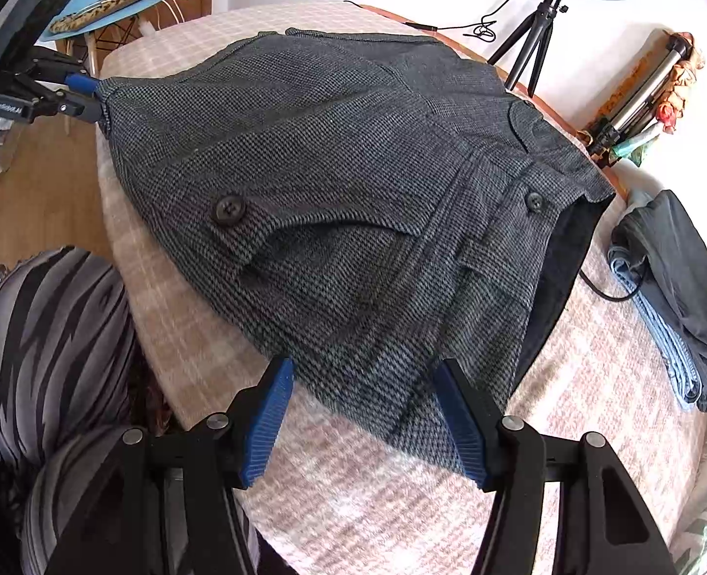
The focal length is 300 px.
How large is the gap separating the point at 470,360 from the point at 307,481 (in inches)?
3.46

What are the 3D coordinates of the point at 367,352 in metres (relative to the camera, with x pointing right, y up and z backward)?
(0.005, -0.025, -0.114)

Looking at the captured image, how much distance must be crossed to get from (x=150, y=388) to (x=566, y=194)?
309 mm

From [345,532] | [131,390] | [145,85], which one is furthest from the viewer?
[145,85]

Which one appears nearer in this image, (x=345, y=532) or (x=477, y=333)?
(x=345, y=532)

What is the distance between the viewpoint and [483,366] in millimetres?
124

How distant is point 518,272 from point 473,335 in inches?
1.88

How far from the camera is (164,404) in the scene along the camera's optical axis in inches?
4.58

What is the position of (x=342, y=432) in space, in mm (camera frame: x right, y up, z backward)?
(-5, -61, -118)

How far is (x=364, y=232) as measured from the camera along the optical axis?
0.14 meters

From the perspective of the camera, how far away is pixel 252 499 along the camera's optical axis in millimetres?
97

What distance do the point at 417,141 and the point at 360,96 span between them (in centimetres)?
5.7

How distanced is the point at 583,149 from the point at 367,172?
385 mm

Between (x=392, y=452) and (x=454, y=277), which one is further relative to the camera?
(x=454, y=277)

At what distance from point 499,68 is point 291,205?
519mm

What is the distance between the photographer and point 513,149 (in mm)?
216

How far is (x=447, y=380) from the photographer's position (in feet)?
0.31

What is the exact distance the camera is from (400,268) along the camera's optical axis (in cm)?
13.7

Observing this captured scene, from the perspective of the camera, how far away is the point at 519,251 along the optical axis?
0.506ft

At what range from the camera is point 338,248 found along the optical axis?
0.14 m

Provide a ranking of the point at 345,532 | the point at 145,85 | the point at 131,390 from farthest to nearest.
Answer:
the point at 145,85 > the point at 131,390 > the point at 345,532

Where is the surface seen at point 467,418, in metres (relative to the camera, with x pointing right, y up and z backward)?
(0.033, -0.038, -0.078)
